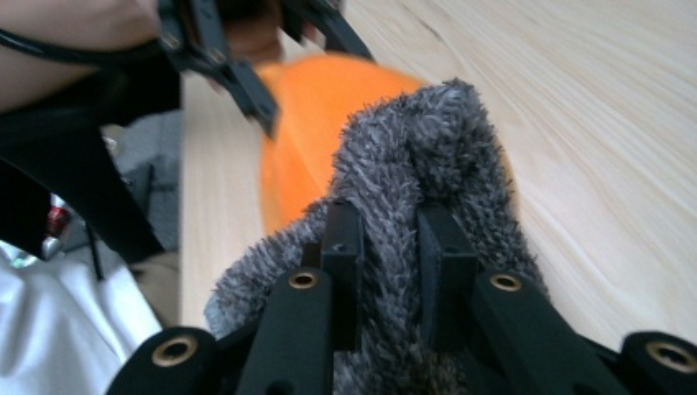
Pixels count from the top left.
**Question:** How much distance separates the camera from the surface at (x=505, y=139)? Answer in centimetres. Digits only.
**Answer:** 24.9

**Question:** Depth estimate for the surface at (x=176, y=206), please. Answer in centimetres. Digits only.
**Answer:** 125.5

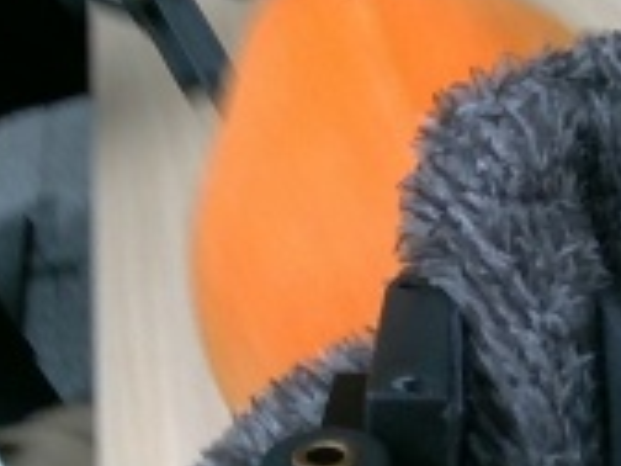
**Question:** How much distance separates the camera from the surface at (x=134, y=242)? Answer in centimetres. Digits only.
**Answer:** 32.4

**Question:** Depth estimate for the surface at (x=364, y=27), please. Answer in centimetres. Digits only.
**Answer:** 12.5

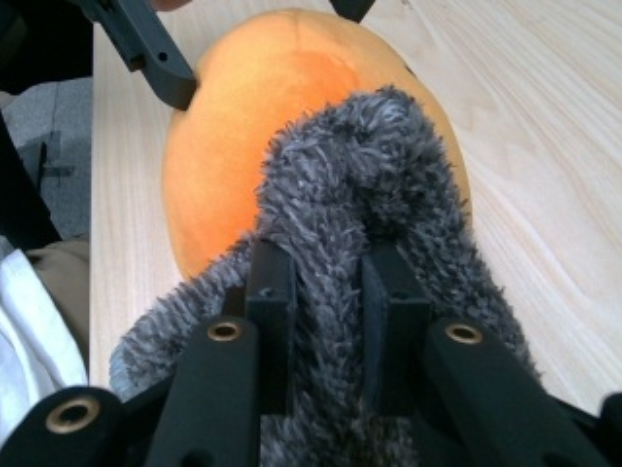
**Question:** How much distance separates the camera from the surface at (x=14, y=131)? Answer in centimetres. Digits only.
**Answer:** 143.9

**Question:** Depth estimate for the surface at (x=172, y=325), please. Answer in centimetres. Digits only.
**Answer:** 8.7

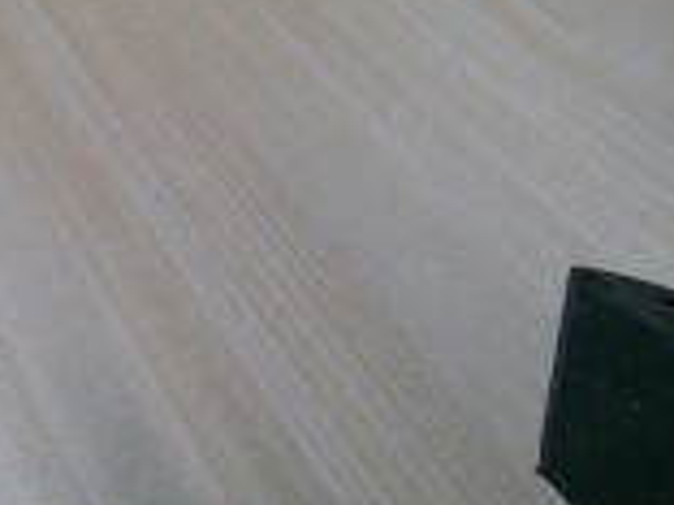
**Question:** How much distance separates the camera from the surface at (x=416, y=161)? Answer in centimetres. Digits only.
**Answer:** 17.8

**Question:** Depth estimate for the surface at (x=330, y=179), please. Answer in centimetres. Digits only.
**Answer:** 17.6

